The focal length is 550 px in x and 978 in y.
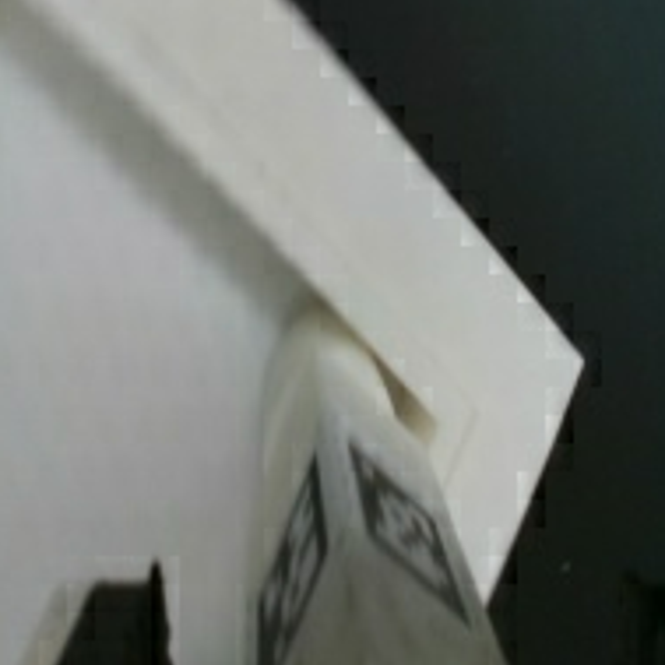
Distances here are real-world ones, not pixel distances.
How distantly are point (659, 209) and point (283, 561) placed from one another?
0.137 m

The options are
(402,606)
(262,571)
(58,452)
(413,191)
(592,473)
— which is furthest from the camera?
(592,473)

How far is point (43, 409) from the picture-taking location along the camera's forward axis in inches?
5.95

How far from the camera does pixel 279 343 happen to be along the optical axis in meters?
0.153

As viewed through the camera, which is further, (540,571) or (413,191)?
(540,571)

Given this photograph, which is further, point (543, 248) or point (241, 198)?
point (543, 248)

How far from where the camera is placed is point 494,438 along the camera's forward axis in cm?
14.0

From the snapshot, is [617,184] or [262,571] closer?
[262,571]

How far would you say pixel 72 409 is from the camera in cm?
15.2

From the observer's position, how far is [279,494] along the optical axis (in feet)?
0.370

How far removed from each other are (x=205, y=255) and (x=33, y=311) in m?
0.044

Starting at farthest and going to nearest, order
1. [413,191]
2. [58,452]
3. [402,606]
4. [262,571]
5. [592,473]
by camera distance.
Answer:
[592,473] > [58,452] > [413,191] > [262,571] > [402,606]

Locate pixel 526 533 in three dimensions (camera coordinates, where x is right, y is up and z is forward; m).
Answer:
(0.063, -0.037, 0.179)

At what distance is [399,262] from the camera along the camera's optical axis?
0.130m

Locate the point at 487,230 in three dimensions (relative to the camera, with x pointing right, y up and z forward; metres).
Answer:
(0.046, 0.017, 0.163)

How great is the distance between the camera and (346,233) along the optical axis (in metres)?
0.128

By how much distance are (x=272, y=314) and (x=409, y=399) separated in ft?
0.133

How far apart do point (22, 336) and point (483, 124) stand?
0.129m

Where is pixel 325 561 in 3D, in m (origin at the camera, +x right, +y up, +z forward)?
(-0.001, -0.019, 0.082)

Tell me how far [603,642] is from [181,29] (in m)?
0.172

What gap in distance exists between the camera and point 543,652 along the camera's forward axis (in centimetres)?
18.6

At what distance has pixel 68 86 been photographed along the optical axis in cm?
14.1

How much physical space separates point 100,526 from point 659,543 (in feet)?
0.582
